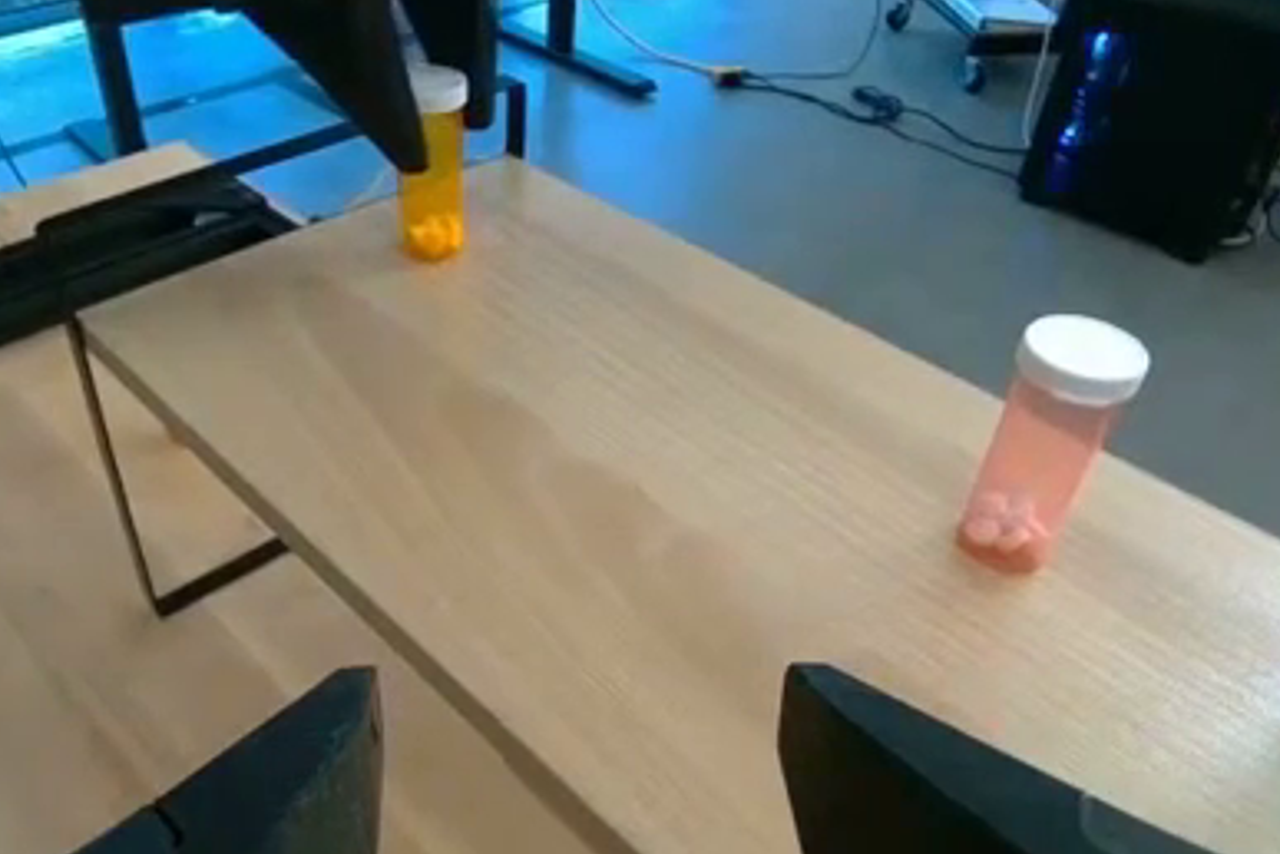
compared to the pink bottle, the cap at x=434, y=81 is more to the left in this shot.
The vertical direction in the picture that takes the cap at x=434, y=81 to the pink bottle is down.
the depth move for the pink bottle to reach the cap at x=434, y=81, relative to the camera, is farther
